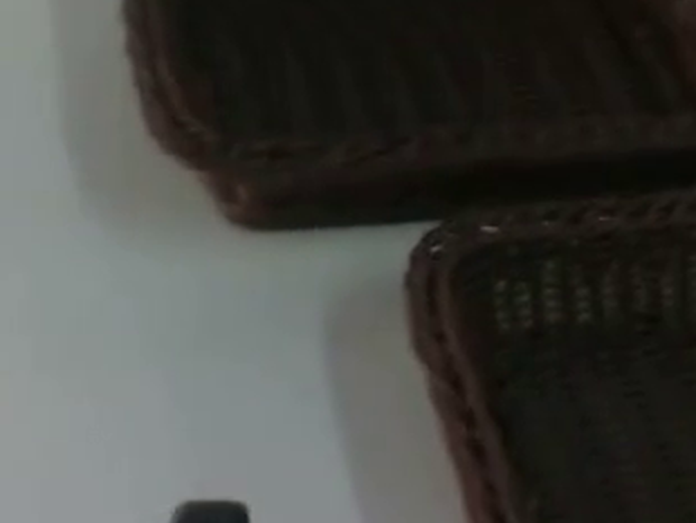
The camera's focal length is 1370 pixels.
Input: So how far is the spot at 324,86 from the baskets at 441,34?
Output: About 2.6 inches
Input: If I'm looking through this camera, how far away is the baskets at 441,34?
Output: About 24.6 inches
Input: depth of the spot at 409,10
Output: About 24.9 inches
